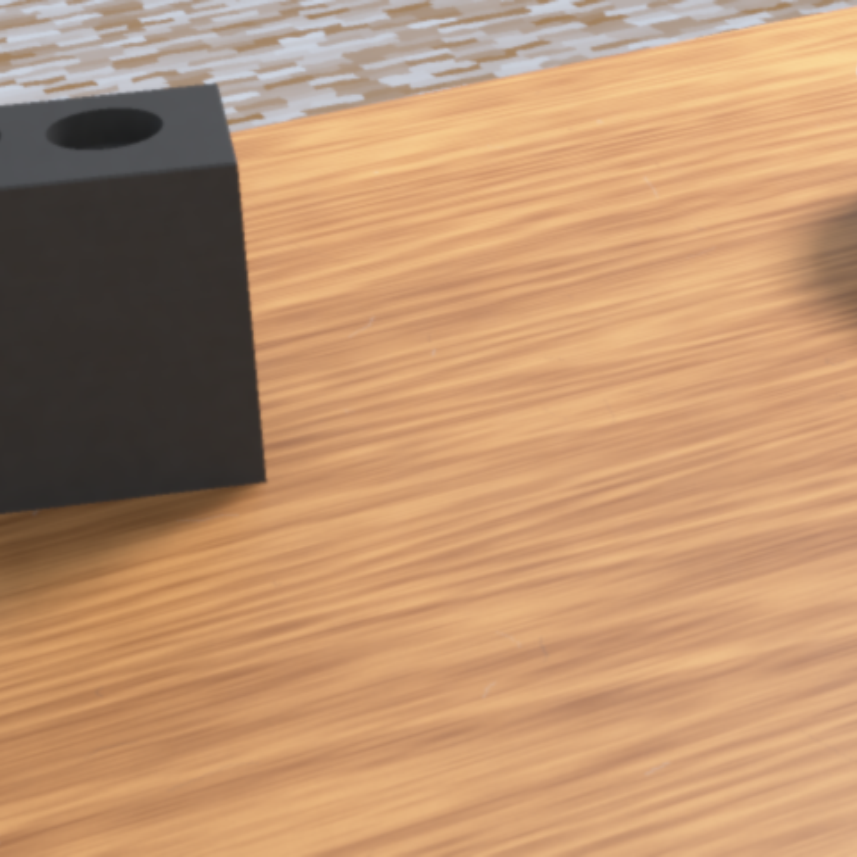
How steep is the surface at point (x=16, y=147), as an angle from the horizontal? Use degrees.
0

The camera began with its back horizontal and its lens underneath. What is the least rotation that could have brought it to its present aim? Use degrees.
62

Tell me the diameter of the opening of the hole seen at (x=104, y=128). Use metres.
0.022

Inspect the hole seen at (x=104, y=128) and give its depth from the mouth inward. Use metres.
0.007

